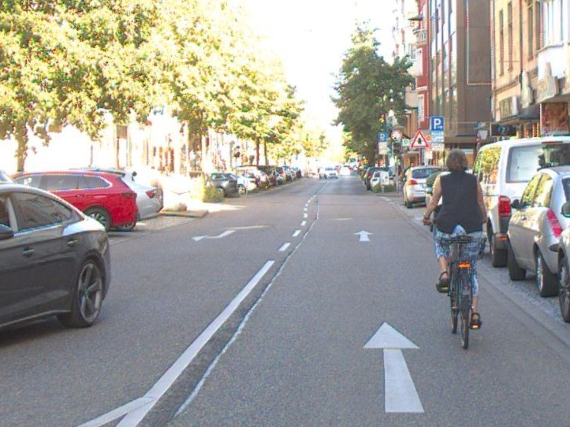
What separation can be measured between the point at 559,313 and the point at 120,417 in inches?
260

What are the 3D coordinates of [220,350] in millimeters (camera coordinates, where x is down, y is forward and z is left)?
(1101, 10855, 540)

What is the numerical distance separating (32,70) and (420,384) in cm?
2961

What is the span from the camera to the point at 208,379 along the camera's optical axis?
9.35 metres

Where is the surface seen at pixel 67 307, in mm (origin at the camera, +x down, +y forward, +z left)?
(843, 12226, 2037)

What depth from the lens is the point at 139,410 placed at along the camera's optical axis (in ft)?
26.9

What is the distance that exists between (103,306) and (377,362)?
3.70 meters

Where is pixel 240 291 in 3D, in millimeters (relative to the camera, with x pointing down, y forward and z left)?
(929, 15942, 550)

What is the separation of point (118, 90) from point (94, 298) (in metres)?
26.0

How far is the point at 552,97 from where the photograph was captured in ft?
133

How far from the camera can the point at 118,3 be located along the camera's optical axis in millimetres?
38717

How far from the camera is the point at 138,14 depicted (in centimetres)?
4000

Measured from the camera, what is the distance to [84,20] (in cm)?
3883

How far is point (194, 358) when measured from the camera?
34.4 ft

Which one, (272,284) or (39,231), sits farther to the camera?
(272,284)

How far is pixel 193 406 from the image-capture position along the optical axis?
328 inches

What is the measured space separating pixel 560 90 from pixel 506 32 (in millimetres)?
18613

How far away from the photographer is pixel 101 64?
39.2 meters

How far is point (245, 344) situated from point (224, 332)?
893 mm
